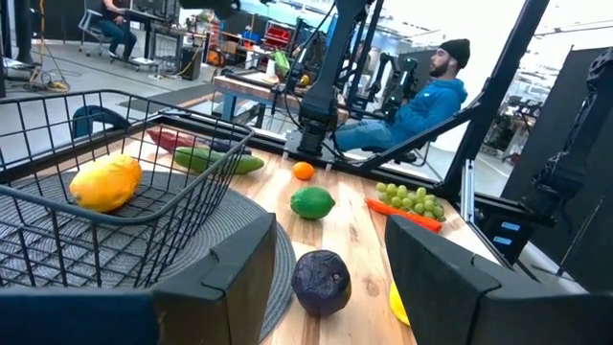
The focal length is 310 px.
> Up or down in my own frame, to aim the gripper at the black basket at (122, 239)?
down
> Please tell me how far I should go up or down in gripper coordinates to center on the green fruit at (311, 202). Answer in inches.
down: 5.8
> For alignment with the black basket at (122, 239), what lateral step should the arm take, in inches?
left: 8.6
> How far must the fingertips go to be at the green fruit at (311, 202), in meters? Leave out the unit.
0.372
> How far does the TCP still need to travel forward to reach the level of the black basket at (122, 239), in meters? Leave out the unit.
0.200
